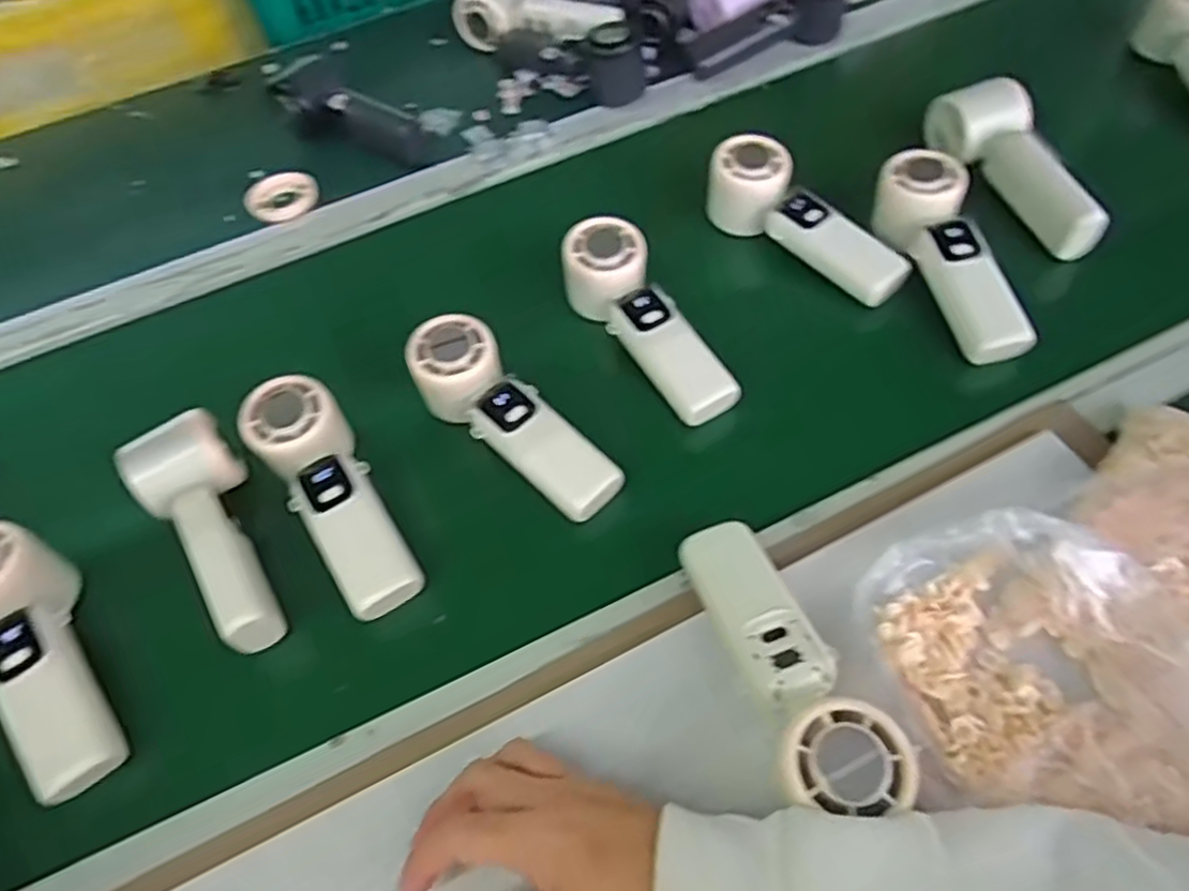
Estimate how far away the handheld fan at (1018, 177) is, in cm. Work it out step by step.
Edge pixels: (935, 97), (1099, 241)
Actual size ~ 16.5 cm
Size in pixels = sqrt((1099 - 935)**2 + (241 - 97)**2) = 218 px
Focal length ~ 750 px
Distance from the camera = focal length * actual size / size in pixels = 750 * 16.5 / 218 = 56.8 cm
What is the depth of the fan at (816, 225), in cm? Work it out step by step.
Edge pixels: (714, 151), (881, 304)
Actual size ~ 17.0 cm
Size in pixels = sqrt((881 - 714)**2 + (304 - 151)**2) = 226 px
Distance from the camera = focal length * actual size / size in pixels = 750 * 17.0 / 226 = 56.4 cm
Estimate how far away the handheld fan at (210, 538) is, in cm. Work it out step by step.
Edge pixels: (154, 428), (284, 636)
Actual size ~ 15.1 cm
Size in pixels = sqrt((284 - 154)**2 + (636 - 428)**2) = 245 px
Distance from the camera = focal length * actual size / size in pixels = 750 * 15.1 / 245 = 46.2 cm
